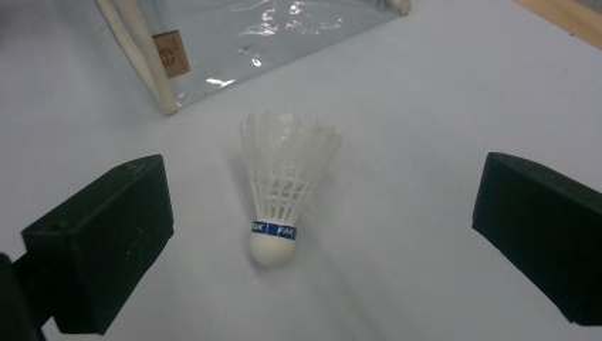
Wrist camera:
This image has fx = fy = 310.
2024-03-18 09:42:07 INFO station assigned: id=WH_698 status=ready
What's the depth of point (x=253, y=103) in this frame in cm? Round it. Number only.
24

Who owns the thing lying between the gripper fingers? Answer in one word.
Unknown

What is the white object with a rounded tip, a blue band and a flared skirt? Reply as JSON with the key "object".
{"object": "shuttlecock"}

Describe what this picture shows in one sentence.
A white shuttlecock with a blue band lies on a pale surface between two dark gripper fingers, with a clear plastic item with cream-colored edging behind it.

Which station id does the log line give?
The station id in the log line is WH_698.

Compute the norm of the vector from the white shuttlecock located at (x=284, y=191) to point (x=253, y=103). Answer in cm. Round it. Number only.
10

